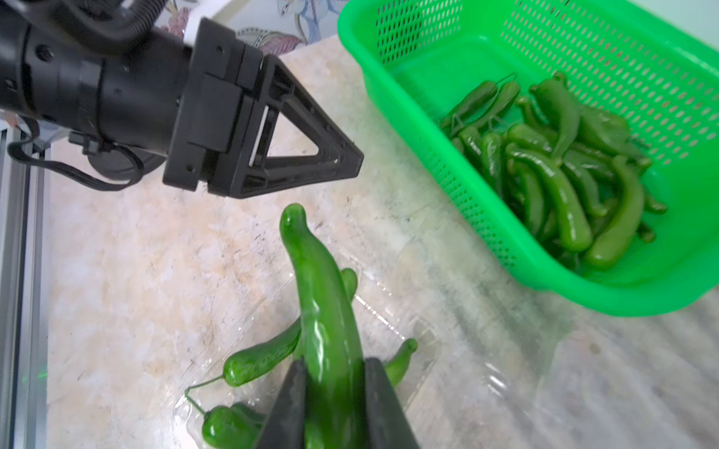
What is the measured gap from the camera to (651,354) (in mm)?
287

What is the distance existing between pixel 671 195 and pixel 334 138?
0.352 meters

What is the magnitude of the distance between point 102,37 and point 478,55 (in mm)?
445

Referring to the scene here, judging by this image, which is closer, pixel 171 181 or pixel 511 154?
pixel 171 181

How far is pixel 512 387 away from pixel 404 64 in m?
0.368

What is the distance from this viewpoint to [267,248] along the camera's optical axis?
1.054 feet

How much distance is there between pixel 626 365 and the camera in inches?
11.17

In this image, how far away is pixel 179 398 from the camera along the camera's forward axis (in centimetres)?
26.2

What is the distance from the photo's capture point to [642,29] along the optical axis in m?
0.314

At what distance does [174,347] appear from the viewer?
27.9 centimetres

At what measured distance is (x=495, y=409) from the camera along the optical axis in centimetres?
26.8

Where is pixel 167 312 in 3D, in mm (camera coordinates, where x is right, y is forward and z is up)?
(-188, 291, -80)

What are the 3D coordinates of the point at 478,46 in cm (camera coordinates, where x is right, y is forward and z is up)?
(16.4, 44.0, 23.5)

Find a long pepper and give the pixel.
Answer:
(316,285)

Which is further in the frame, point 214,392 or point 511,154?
point 511,154

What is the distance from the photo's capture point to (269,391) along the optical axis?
0.267 meters

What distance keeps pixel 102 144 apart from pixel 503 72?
1.474 ft

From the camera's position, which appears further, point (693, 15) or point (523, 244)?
point (693, 15)
